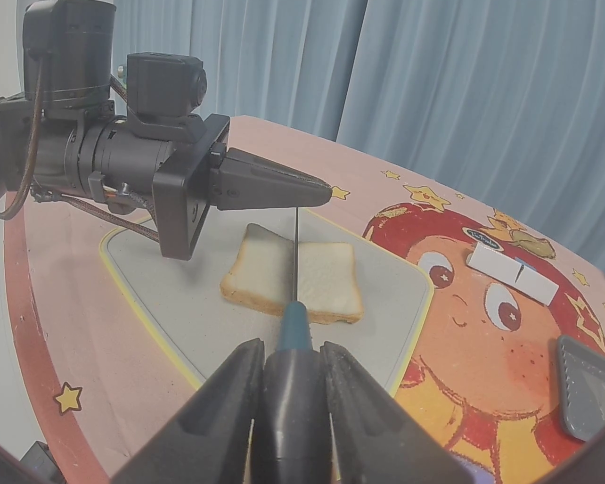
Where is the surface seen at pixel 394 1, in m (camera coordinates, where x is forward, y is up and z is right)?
(0.616, 0.868, 0.351)

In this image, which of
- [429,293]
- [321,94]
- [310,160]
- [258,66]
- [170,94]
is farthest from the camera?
[258,66]

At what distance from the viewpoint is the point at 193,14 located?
1104 millimetres

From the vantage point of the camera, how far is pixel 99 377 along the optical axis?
0.354 feet

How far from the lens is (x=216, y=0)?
0.980 m

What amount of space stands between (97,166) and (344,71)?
1.037m

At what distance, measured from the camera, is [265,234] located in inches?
8.33

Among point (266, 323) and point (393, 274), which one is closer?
point (266, 323)

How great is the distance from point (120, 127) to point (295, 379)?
0.151 metres

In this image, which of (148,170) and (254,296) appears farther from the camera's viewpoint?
(254,296)

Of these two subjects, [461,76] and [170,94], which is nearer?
[170,94]

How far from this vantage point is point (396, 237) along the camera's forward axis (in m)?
0.270

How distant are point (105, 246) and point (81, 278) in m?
0.039

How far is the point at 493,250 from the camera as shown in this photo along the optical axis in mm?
233

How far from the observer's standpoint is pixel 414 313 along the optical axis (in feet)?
0.608

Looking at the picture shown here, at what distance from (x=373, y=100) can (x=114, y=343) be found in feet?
3.440

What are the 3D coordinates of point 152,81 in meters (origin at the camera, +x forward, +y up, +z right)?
(0.091, 0.076, -0.073)

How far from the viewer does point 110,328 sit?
13.3 centimetres

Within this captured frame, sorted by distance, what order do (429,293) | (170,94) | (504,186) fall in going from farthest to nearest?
(504,186) > (429,293) > (170,94)

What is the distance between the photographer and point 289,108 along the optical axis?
3.548 feet

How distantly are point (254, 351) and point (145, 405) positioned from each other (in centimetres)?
8.8

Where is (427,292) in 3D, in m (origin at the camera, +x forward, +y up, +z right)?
(0.205, -0.046, 0.111)

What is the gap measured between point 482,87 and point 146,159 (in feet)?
3.256
